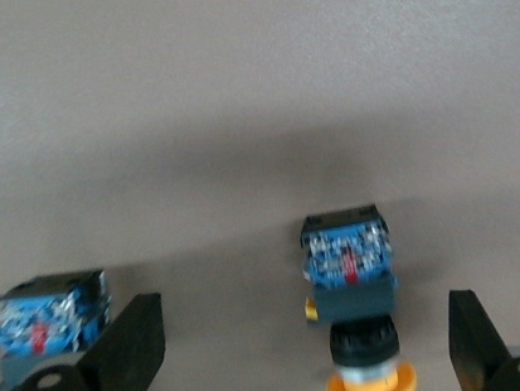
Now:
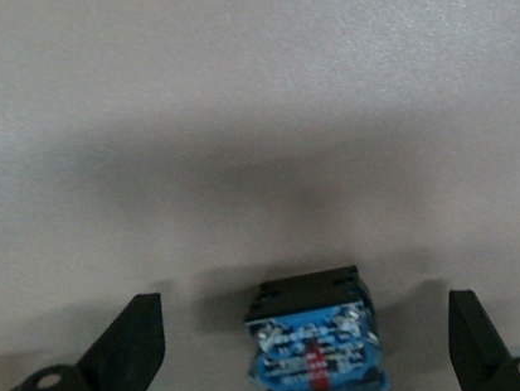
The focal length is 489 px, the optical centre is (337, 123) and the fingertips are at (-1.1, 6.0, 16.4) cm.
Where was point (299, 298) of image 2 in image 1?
[336, 222]
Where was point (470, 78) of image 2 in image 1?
[459, 70]
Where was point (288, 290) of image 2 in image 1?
[327, 219]
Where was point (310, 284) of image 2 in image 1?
[342, 215]
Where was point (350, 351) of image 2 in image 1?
[373, 255]
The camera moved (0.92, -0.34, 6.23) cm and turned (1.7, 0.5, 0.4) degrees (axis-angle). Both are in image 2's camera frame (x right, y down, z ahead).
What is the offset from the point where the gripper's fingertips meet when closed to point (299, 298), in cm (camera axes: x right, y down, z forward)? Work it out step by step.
Match in image 1: (336, 222)
Lens distortion: small
Corrected for the turn = (336, 222) rotated by (-1.7, -0.5, -0.4) degrees = (332, 237)
Shift in y = 237 - 298 = -61 px
Pixels from centre = 237 - 123 = 114 px
Depth = (focal length · move down - pixels from centre · move ahead) / shift = (489 · (-0.34) - 114 · 6.23) / (-61) = (-166.26 - 710.22) / (-61) = -876.48 / (-61) = 14.4 cm
Right of the camera = (x - centre x) · depth / focal length = (299 - 337) · 14.4 / 489 = -1.1 cm
Down from the camera = (y - centre y) · depth / focal length = (298 - 123) · 14.4 / 489 = 5.2 cm
From the fingertips = (right, down, depth) - fingertips = (-1.1, 5.2, 14.4) - (-1.1, 6.0, 16.4) = (0.0, -0.8, -2.0) cm
Would closing now pinch that exact spot? maybe
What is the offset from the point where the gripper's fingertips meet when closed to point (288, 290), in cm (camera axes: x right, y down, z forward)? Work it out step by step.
Match in image 1: (327, 219)
Lens distortion: small
Corrected for the turn = (327, 219) rotated by (-1.7, -0.5, -0.4) degrees = (323, 234)
Shift in y = 234 - 290 = -56 px
Pixels from centre = 234 - 123 = 111 px
Depth = (focal length · move down - pixels from centre · move ahead) / shift = (489 · (-0.34) - 111 · 6.23) / (-56) = (-166.26 - 691.53) / (-56) = -857.79 / (-56) = 15.3 cm
Right of the camera = (x - centre x) · depth / focal length = (288 - 337) · 15.3 / 489 = -1.5 cm
Down from the camera = (y - centre y) · depth / focal length = (290 - 123) · 15.3 / 489 = 5.2 cm
From the fingertips = (right, down, depth) - fingertips = (-1.5, 5.2, 15.3) - (-1.1, 6.0, 16.4) = (-0.4, -0.8, -1.1) cm
Would closing now pinch that exact spot? yes
